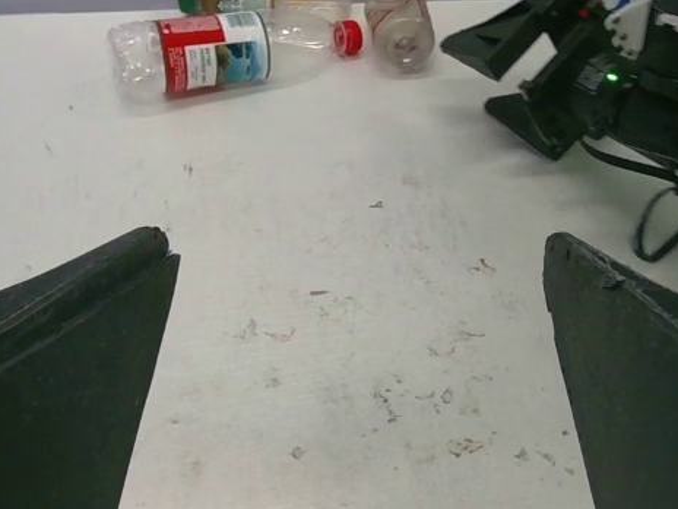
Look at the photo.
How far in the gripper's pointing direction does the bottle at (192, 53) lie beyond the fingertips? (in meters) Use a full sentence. The bottle at (192, 53) lies ahead of the gripper tips, along the gripper axis, by 0.327 m.
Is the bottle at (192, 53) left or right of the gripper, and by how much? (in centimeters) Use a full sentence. The left/right gap between the gripper fingers and the bottle at (192, 53) measures 15.3 cm left.
